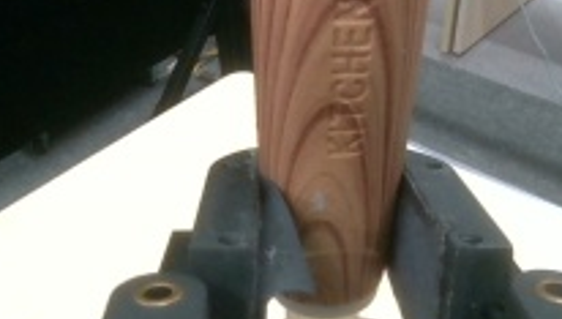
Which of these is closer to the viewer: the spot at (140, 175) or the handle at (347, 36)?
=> The handle at (347, 36).
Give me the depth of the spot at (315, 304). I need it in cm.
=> 9.6 centimeters.
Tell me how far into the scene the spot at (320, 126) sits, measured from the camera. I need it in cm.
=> 8.5 centimeters.
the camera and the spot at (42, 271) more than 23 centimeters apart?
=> Yes.
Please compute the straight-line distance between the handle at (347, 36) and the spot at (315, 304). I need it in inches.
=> 1.7 inches.
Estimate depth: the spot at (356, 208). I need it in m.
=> 0.090 meters.
